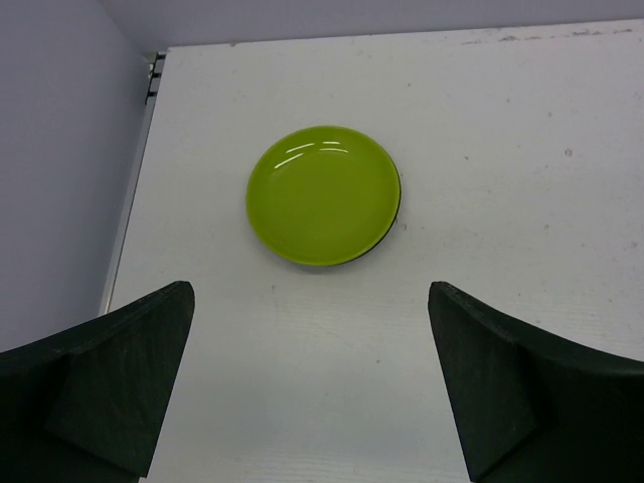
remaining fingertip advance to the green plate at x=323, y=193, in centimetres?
21.2 cm
